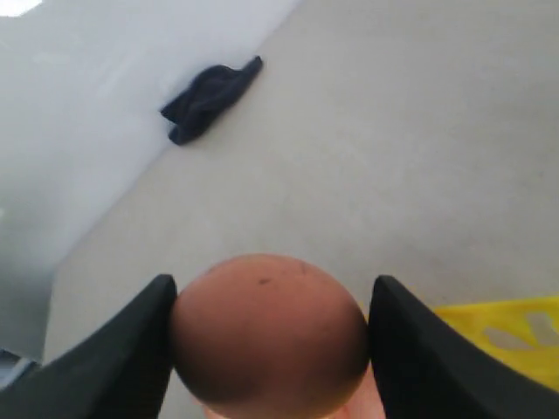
What's the depth to the tray located at (515, 337)?
a) 9.6 centimetres b) 19.9 centimetres c) 41.1 centimetres
b)

How far is the point at (79, 136) beyond the point at (376, 120) as seen from the camera?
a) 104.4 centimetres b) 60.1 centimetres c) 34.6 centimetres
c)

Need depth of the point at (556, 358) from the camera.
a) 10.9 centimetres b) 18.2 centimetres
b)

Quick one: depth of the point at (95, 302)?
a) 106.4 centimetres b) 59.0 centimetres
b)

the depth at the point at (65, 89)?
a) 22.4 centimetres b) 40.2 centimetres c) 72.2 centimetres
c)

Work out how far the point at (135, 95) is from the camera's viewpoint.
a) 145.7 centimetres b) 77.3 centimetres c) 41.1 centimetres d) 274.4 centimetres
b)

Give me the depth of the point at (435, 203).
a) 57.0 centimetres b) 108.9 centimetres c) 15.6 centimetres d) 29.9 centimetres
d)

